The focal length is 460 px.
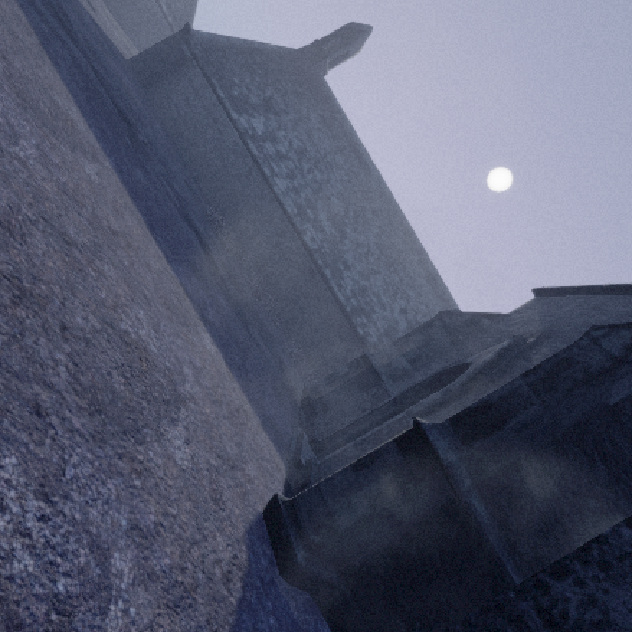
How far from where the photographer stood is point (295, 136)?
921 inches

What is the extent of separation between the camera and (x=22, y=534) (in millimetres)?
2609

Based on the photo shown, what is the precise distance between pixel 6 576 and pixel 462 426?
15.8 feet

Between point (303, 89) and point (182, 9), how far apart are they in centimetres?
1411

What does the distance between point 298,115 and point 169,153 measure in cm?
967

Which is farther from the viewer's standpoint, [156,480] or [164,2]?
[164,2]

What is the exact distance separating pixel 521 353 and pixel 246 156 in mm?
16064

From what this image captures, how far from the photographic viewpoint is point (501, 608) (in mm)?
4563

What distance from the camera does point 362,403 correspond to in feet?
38.4

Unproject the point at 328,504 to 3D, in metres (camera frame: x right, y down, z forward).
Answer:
(0.17, 2.29, 5.77)

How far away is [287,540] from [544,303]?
9.53 m

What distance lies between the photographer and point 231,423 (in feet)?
22.7

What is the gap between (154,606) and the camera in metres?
3.30

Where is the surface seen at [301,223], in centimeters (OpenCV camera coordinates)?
(-65, -433, 2121)

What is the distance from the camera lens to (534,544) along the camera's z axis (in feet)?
21.7

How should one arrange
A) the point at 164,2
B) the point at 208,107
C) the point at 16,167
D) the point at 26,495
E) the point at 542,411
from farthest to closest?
the point at 164,2
the point at 208,107
the point at 542,411
the point at 16,167
the point at 26,495

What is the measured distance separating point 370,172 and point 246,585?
25.2m

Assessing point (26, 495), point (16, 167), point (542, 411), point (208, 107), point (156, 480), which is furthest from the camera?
point (208, 107)

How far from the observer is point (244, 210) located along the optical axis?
69.3ft

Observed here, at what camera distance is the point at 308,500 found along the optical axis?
588cm

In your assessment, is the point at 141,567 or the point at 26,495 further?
the point at 141,567

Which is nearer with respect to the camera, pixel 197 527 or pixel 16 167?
pixel 197 527

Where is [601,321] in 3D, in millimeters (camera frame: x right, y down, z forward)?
(5422, 89, 8619)
